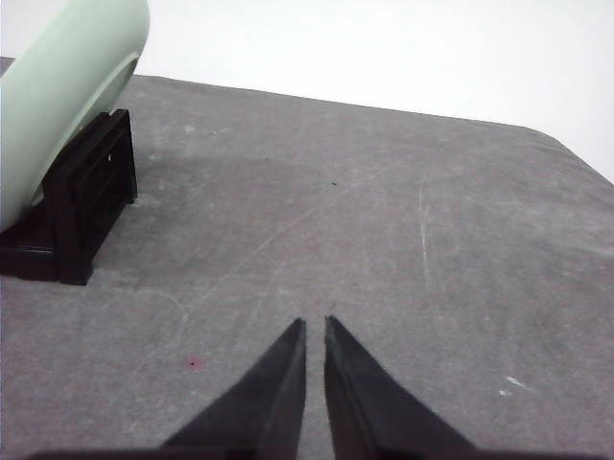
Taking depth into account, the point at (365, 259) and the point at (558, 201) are 0.273 m apart.
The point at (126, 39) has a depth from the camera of 0.240 m.
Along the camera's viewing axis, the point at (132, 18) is 0.241 m out.
